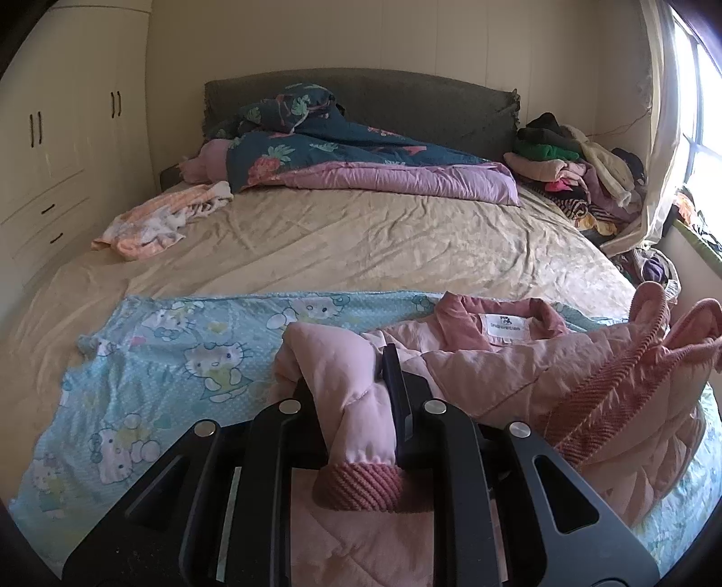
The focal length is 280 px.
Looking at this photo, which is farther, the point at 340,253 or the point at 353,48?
the point at 353,48

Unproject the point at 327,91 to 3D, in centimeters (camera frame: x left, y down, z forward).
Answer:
(15.1, -88.1, 102.0)

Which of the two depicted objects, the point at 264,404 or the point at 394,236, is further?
the point at 394,236

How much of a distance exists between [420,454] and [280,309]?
15.09 inches

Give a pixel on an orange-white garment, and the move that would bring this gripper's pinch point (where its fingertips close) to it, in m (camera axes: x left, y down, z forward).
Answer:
[154,226], offset (0.603, -0.214, 0.500)

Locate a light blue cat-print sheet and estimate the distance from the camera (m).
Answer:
(181, 352), 0.332 m

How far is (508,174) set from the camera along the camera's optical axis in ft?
3.356

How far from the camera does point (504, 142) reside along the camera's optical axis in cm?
148.8

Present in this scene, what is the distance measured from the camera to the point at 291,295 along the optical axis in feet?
1.460

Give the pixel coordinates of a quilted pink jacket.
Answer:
[496, 361]

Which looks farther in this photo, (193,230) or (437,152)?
(437,152)

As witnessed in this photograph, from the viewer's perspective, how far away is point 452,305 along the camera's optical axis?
38.3cm

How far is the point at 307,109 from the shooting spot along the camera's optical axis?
1.009 m

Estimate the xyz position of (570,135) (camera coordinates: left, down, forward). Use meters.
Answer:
(-1.364, -0.997, 1.219)

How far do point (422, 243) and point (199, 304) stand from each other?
19.72 inches

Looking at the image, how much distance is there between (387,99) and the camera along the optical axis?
141.4 cm

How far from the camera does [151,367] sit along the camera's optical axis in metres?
0.298

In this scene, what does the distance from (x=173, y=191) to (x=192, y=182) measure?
113mm

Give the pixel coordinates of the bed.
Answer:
(361, 244)

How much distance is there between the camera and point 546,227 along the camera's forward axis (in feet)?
2.758

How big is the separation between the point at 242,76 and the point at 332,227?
1642mm
